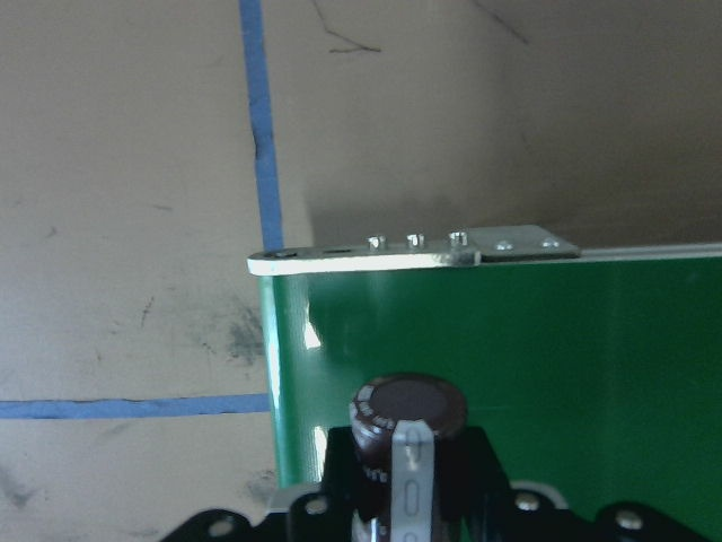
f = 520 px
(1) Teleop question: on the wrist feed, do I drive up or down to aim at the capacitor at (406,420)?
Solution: Up
